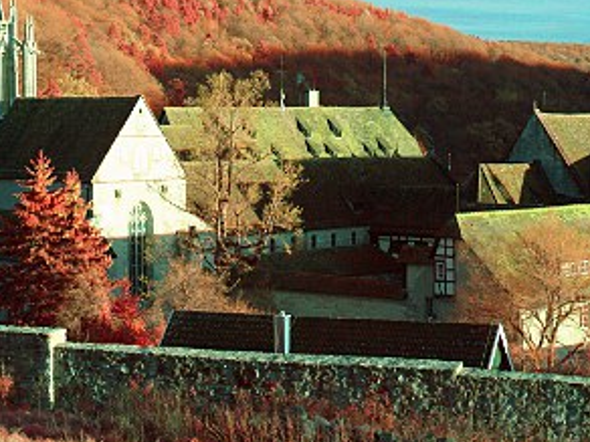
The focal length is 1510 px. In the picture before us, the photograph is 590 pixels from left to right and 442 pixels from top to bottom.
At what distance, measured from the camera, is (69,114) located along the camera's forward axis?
58.6 m

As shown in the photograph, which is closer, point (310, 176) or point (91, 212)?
point (91, 212)

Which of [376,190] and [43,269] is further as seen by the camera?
[376,190]

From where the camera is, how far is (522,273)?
47.4 metres

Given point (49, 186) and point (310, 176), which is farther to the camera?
point (310, 176)

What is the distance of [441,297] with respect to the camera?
4957cm

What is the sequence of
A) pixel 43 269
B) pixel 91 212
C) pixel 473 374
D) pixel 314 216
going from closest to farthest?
1. pixel 473 374
2. pixel 43 269
3. pixel 91 212
4. pixel 314 216

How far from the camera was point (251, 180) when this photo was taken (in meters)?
65.0

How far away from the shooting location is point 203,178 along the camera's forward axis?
2430 inches

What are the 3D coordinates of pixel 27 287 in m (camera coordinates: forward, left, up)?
(43.56, 7.73, -1.93)

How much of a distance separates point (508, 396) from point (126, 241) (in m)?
38.7

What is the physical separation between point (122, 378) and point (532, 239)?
3161 centimetres

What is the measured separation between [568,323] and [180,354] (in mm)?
29053

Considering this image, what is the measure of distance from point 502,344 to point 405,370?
9721mm

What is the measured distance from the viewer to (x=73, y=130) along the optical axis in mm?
57394

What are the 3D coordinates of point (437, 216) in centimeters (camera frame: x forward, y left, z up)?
(6437, -610, 17)

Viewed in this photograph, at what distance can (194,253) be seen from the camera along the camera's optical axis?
2172 inches

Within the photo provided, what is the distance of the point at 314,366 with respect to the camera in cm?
1837

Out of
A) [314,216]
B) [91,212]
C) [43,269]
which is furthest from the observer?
[314,216]

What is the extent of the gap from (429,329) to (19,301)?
19636 mm

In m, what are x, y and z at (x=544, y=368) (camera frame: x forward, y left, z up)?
(35.77, -5.94, -3.51)

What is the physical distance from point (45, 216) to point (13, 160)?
1480 cm

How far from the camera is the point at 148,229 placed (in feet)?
184
